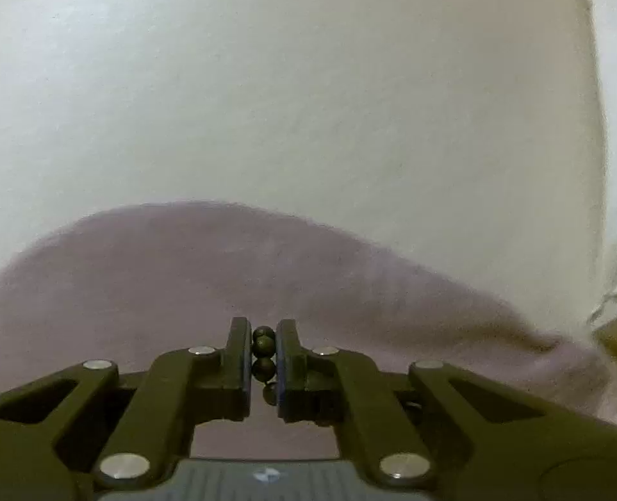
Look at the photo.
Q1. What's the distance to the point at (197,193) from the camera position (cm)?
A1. The point at (197,193) sits about 44.8 centimeters away.

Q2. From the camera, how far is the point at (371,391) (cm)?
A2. Maybe 8.7 centimeters.

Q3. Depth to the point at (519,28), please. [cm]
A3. Estimated at 82.7 centimeters.

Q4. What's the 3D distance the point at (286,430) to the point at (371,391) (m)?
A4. That's roughly 0.301 meters.

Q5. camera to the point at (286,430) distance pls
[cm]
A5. I'd estimate 36.3 centimeters.

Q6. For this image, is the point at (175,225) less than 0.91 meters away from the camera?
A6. yes

